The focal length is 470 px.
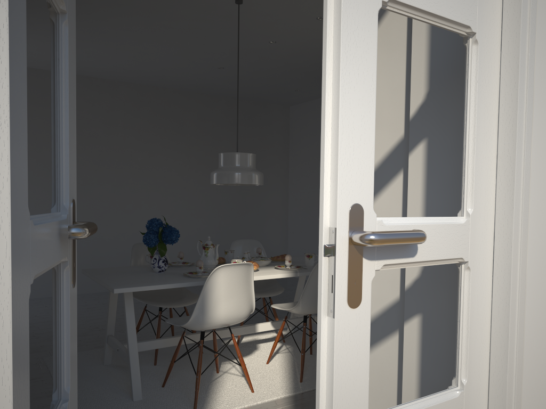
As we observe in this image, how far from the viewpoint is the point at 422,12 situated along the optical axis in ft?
3.50

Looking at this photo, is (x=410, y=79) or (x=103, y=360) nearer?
(x=410, y=79)

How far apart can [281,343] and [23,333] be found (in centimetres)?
316

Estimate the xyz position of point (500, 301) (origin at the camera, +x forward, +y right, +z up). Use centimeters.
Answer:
(124, 59, -21)

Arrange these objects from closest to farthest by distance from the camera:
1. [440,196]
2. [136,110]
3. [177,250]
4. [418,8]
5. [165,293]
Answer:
[418,8] < [440,196] < [165,293] < [136,110] < [177,250]

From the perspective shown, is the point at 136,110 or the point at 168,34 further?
the point at 136,110

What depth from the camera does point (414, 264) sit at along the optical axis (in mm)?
1097

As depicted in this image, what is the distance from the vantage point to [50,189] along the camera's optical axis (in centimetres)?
539

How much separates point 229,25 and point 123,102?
2.42 m

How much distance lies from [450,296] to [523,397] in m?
0.33

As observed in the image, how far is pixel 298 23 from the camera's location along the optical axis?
3.80 metres

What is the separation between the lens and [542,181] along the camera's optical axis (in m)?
1.26

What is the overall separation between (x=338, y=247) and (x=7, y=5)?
67 centimetres

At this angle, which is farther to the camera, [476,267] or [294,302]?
[294,302]

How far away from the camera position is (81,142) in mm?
5545

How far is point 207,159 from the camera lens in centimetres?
644

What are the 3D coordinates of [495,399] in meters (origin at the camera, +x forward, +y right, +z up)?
(1.25, 0.59, -0.47)

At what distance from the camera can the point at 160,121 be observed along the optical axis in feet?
19.8

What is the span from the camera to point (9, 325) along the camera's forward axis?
59 cm

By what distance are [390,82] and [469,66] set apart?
1.71 feet

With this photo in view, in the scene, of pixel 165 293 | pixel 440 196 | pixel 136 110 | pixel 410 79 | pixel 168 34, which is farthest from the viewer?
pixel 136 110

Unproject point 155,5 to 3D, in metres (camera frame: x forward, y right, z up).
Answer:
(3.50, -0.87, 1.61)

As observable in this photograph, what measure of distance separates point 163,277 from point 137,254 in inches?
30.2
